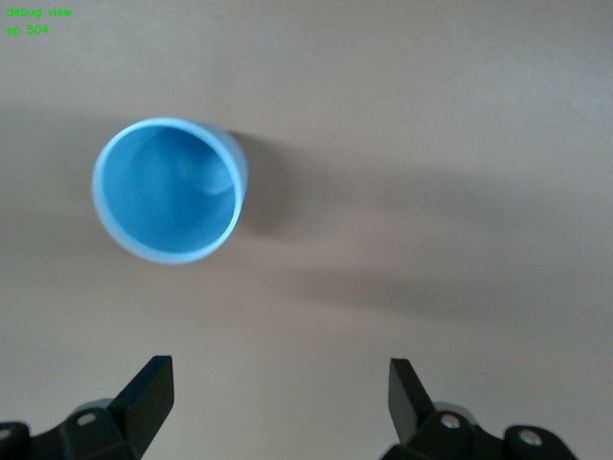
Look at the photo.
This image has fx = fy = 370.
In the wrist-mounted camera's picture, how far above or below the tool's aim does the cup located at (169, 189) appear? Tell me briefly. Just 3.0 in up.
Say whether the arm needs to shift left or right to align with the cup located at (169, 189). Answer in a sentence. Pretty sure it's left.
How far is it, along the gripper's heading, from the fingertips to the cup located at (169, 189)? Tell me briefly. Around 4.8 in to go.
